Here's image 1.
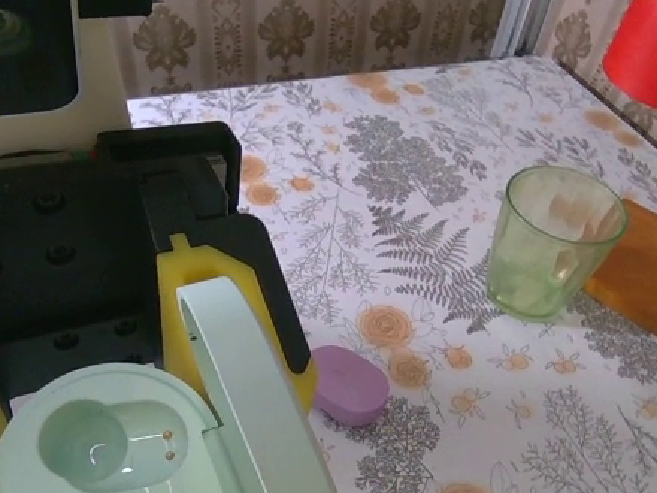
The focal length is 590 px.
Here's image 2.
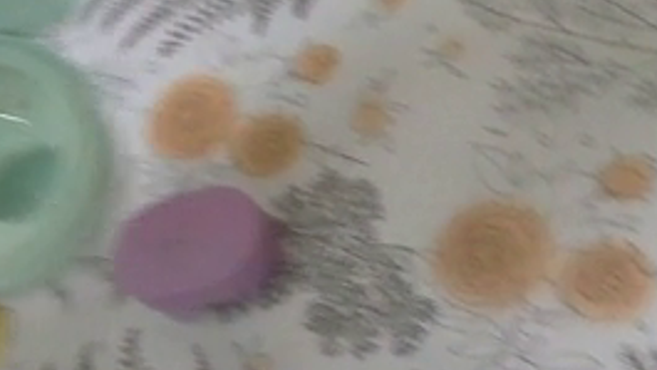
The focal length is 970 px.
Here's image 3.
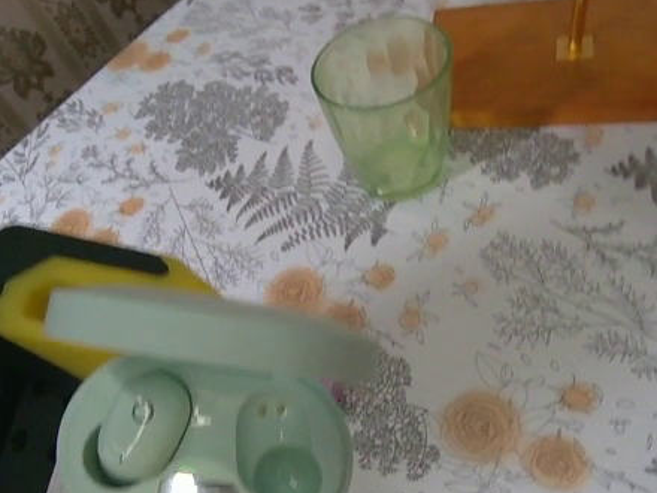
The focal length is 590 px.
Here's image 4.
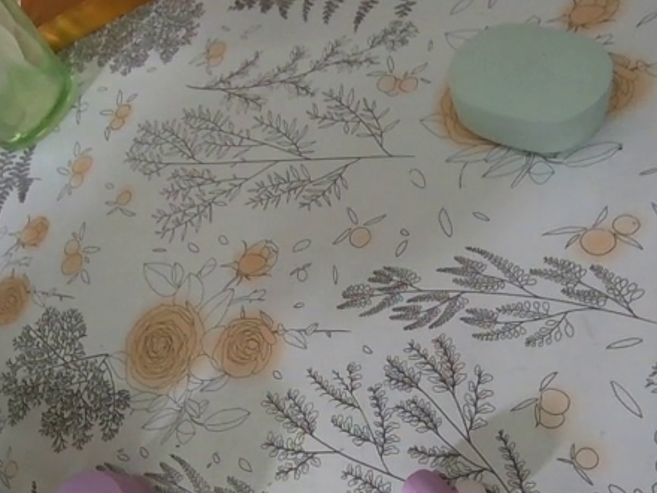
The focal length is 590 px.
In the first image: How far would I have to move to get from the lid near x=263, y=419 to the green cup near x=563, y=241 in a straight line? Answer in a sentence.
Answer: The direct distance between the lid near x=263, y=419 and the green cup near x=563, y=241 works out to 340 mm.
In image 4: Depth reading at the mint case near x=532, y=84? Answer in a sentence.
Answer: The mint case near x=532, y=84 sits 208 mm from the camera.
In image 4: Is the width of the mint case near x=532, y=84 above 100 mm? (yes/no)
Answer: No
